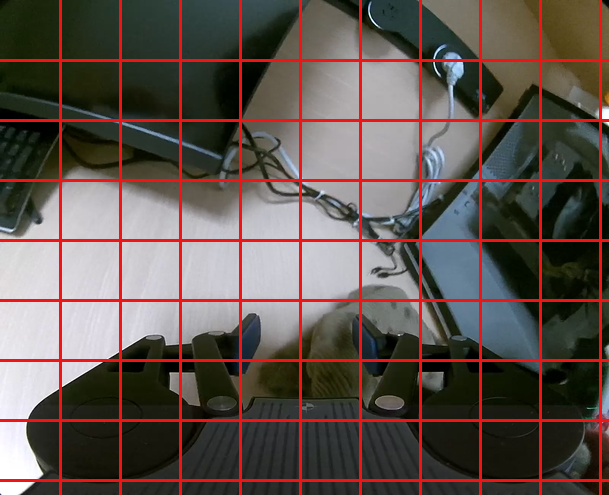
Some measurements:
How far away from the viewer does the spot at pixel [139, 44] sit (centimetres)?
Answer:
14.2
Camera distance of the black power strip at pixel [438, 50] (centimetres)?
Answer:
30.3
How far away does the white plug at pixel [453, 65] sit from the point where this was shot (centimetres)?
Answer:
29.7
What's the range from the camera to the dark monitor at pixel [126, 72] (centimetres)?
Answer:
15.2
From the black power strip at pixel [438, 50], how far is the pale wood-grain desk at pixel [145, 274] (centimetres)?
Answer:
45.6
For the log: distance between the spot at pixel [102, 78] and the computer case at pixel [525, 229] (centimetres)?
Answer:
52.0
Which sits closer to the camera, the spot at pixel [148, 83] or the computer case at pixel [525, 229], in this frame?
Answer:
spot at pixel [148, 83]
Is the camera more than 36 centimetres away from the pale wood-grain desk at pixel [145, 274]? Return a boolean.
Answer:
False
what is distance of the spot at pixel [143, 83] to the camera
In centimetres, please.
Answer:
16.1
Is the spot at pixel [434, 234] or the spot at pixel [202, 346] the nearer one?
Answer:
spot at pixel [202, 346]
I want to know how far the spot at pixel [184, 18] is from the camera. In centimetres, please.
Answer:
14.0
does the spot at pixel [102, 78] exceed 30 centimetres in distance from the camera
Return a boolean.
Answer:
False
